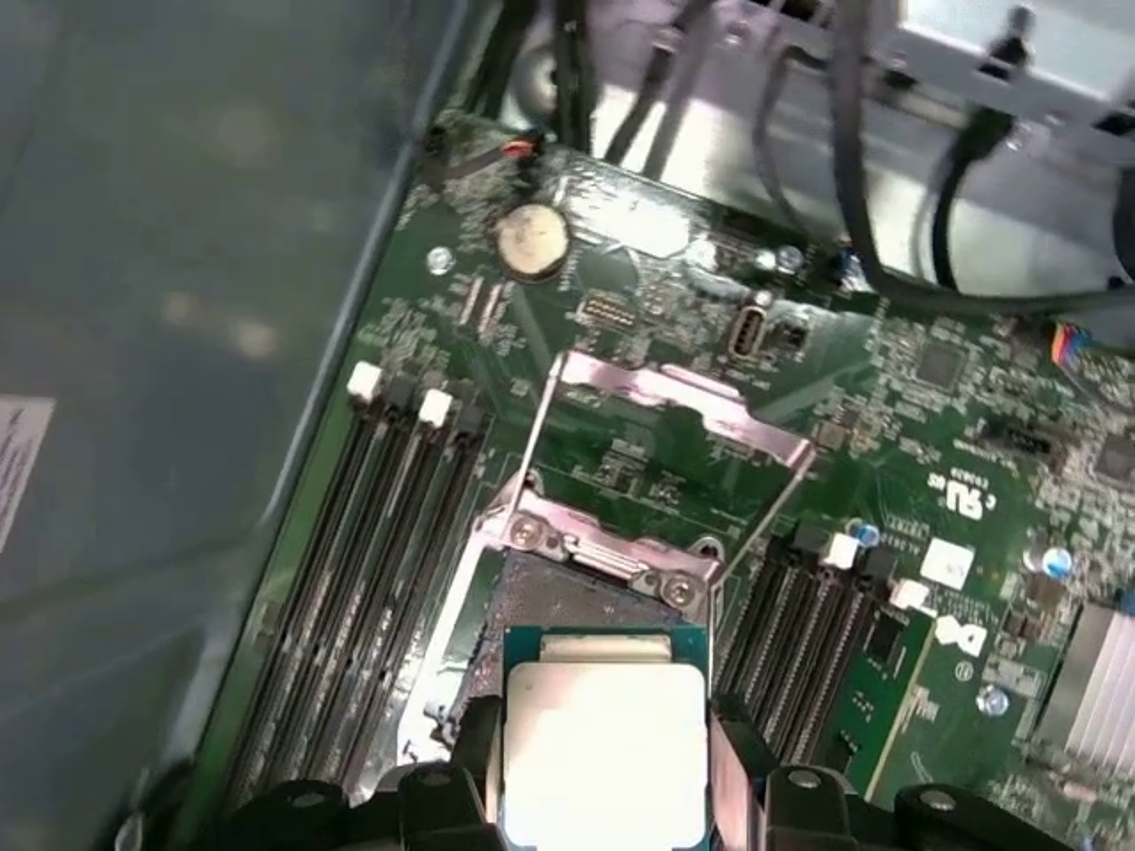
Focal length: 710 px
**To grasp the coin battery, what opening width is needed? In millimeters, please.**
21 millimeters.

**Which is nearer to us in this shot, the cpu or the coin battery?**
The cpu.

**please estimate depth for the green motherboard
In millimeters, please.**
205 millimeters.

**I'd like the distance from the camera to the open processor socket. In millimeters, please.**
201 millimeters.

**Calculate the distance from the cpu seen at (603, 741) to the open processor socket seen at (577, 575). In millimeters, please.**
59 millimeters.

